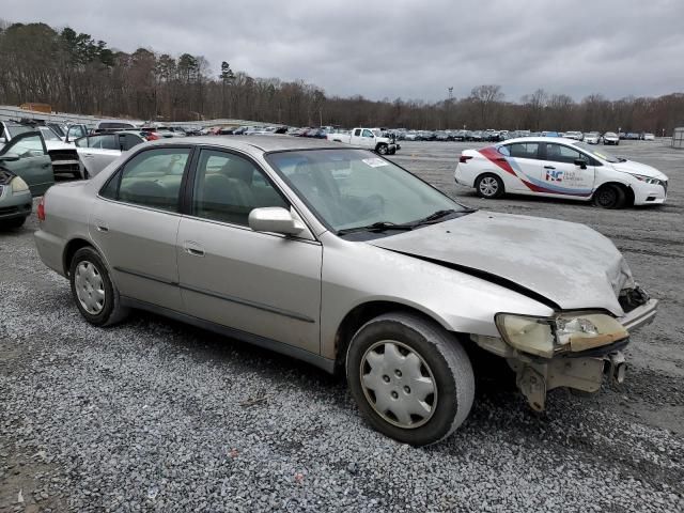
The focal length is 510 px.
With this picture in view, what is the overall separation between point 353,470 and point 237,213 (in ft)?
5.55

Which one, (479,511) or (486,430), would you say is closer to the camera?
(479,511)

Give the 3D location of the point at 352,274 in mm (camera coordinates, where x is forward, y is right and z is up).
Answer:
(2697, 54, -94)

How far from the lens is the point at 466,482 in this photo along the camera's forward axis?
236 cm

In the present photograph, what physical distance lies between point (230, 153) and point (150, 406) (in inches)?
65.6

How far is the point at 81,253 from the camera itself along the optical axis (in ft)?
13.6

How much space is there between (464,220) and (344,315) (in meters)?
1.20

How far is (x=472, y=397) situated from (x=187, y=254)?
2.02 metres

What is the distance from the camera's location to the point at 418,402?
8.29 ft

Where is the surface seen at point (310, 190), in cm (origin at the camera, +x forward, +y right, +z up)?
(313, -19, 41)

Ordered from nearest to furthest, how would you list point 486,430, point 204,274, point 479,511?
1. point 479,511
2. point 486,430
3. point 204,274

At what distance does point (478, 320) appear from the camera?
7.65 ft

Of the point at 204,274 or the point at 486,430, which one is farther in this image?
the point at 204,274

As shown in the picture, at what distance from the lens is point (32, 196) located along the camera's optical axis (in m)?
9.14

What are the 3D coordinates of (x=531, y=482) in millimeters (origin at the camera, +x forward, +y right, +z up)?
(2355, 881, -1050)

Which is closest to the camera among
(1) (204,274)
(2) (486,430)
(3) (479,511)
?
(3) (479,511)

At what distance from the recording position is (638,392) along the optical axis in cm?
317

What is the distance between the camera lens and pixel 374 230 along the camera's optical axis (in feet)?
9.87

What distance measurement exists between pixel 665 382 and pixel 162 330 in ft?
12.1

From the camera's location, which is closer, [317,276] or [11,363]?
[317,276]

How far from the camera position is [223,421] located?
2.85 m

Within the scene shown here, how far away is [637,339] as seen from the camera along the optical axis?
3.94 meters

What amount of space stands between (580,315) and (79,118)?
82336mm
